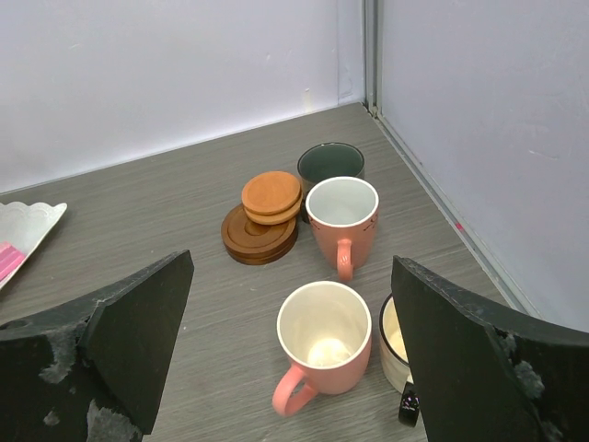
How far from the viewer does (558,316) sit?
1.278 feet

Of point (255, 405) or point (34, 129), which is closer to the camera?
point (255, 405)

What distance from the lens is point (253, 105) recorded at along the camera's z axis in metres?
0.736

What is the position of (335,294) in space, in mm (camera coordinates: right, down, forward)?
(37, 70, 341)

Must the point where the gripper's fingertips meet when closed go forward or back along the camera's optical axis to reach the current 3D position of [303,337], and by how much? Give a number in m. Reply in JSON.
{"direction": "forward", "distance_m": 0.206}

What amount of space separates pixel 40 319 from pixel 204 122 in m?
0.707

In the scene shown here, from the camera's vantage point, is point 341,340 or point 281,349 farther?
point 281,349

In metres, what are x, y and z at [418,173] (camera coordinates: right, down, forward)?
(0.203, -0.078, 0.596)

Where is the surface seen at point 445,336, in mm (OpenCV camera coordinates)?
(40, 31, 95)

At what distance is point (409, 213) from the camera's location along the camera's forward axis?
52.0cm

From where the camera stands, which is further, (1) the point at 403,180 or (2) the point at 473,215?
(1) the point at 403,180

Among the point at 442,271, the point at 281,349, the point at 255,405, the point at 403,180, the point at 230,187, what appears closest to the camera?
the point at 255,405

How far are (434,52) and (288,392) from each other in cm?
48.0

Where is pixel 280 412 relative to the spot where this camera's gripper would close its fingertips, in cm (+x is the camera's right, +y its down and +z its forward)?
(-1.0, 13.9, 14.3)

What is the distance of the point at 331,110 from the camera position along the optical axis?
0.744m

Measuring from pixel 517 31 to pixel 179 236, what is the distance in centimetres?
49.7

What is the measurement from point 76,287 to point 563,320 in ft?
2.029

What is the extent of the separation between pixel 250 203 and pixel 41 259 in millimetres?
352

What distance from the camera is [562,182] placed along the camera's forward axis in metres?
0.346

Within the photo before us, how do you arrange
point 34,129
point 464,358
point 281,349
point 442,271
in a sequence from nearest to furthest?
point 464,358, point 281,349, point 442,271, point 34,129

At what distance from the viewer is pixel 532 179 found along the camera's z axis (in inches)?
15.07

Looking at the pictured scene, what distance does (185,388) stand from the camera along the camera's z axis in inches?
15.44

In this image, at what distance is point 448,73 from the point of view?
0.486 metres

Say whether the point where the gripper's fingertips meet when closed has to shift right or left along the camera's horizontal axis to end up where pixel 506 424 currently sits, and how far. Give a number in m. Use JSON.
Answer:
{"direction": "right", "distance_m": 0.045}

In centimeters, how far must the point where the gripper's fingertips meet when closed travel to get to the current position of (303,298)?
19.8

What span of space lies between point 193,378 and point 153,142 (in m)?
0.511

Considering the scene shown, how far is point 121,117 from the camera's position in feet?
2.265
